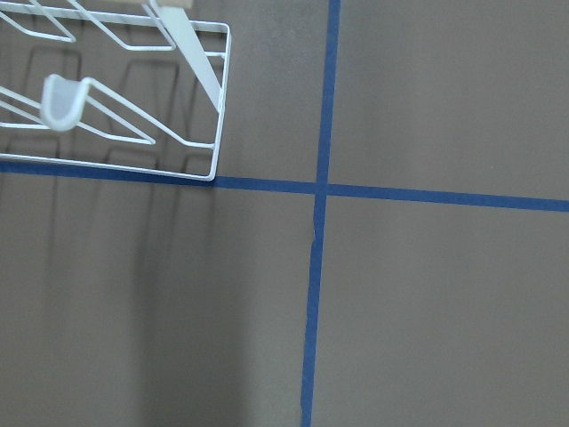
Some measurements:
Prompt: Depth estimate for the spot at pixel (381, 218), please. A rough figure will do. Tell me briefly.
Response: 347 mm.

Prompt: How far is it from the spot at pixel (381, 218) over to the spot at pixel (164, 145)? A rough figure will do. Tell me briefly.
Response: Close to 195 mm.

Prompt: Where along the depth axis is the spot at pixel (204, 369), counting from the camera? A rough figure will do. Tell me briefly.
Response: 340 mm, roughly.

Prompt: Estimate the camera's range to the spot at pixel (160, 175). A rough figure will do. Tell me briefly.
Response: Roughly 350 mm.

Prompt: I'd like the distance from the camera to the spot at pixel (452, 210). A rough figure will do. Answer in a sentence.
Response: It's 347 mm away.

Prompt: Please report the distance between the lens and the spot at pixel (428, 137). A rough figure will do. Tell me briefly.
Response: Roughly 352 mm.

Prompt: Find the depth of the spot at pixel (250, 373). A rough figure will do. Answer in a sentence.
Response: The spot at pixel (250, 373) sits about 340 mm away.

